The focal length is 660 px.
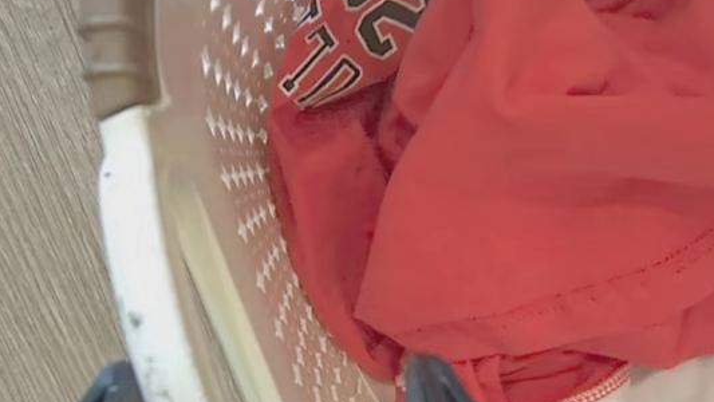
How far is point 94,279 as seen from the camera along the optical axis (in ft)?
0.837

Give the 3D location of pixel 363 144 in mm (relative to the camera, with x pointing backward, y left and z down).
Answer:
(-215, -2, -18)

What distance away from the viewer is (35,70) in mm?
251

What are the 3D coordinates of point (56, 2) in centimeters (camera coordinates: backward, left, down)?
(-25.2, 11.5, -7.7)

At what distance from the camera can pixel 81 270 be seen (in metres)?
0.255

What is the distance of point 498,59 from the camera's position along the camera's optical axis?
16.3 centimetres

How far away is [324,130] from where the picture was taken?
0.216 meters

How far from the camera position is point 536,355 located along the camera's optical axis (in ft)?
0.663

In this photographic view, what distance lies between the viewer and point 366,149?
215 mm

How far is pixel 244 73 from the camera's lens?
178mm

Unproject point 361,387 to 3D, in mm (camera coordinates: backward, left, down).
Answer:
(-205, -1, 60)

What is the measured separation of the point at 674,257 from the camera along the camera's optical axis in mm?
187
